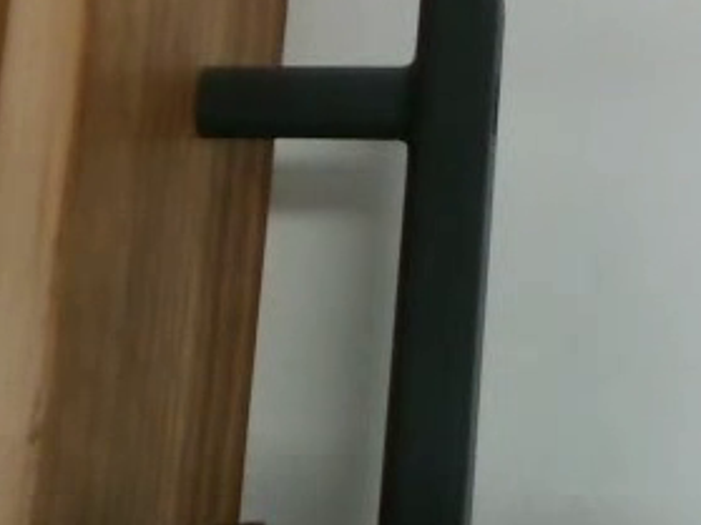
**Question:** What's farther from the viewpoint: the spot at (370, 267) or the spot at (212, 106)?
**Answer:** spot at (370, 267)

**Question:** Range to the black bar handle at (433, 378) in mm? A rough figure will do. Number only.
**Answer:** 272

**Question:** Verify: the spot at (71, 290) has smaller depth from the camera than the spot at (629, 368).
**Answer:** yes

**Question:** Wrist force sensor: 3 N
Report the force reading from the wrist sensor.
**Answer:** 3 N

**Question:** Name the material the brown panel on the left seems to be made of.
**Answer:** wood

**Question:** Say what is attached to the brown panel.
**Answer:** a black handle

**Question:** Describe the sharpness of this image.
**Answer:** slightly blurry

